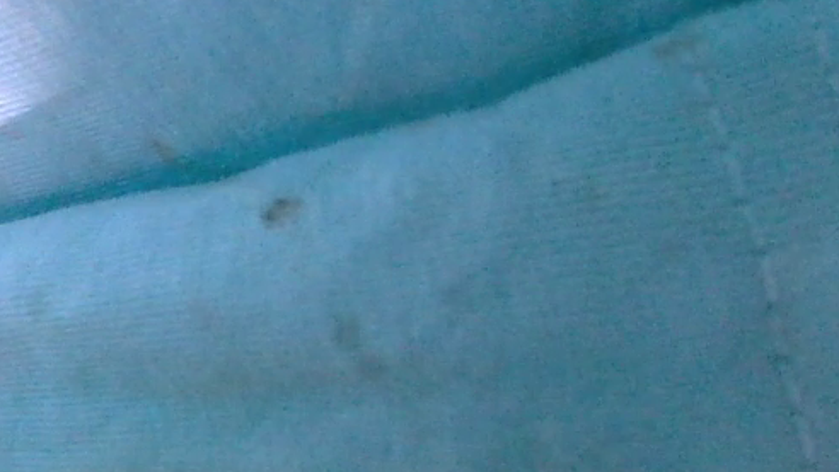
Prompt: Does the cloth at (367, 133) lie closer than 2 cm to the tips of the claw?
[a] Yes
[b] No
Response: [b]

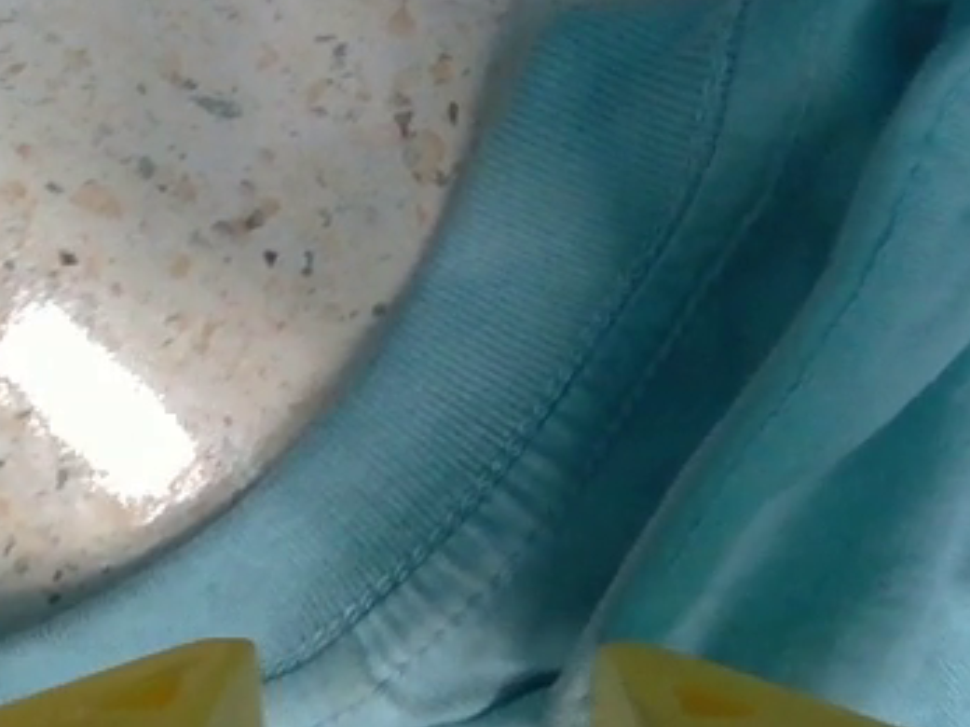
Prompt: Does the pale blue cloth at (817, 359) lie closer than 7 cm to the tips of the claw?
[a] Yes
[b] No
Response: [a]

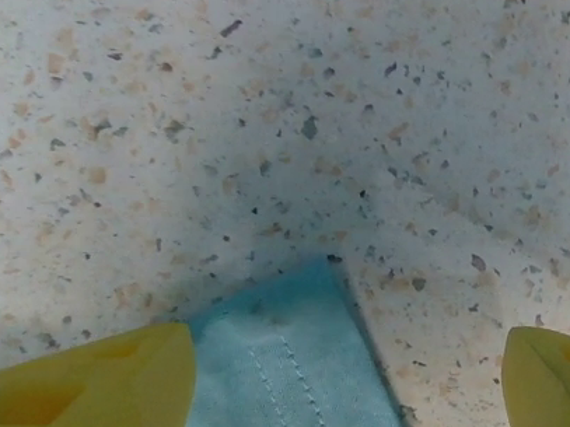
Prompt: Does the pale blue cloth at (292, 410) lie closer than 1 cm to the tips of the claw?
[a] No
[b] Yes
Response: [a]

